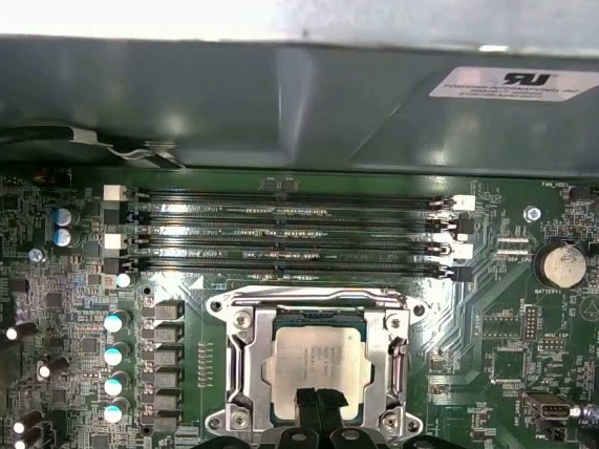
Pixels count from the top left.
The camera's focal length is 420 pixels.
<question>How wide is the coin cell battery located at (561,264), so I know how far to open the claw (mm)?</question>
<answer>23 mm</answer>
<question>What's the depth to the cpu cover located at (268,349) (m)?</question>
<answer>0.187 m</answer>
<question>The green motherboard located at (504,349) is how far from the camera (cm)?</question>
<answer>19.7 cm</answer>
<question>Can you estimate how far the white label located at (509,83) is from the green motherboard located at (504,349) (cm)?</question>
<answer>15.4 cm</answer>
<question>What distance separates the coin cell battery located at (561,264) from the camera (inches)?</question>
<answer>7.5 in</answer>
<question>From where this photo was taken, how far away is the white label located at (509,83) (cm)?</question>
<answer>8.1 cm</answer>
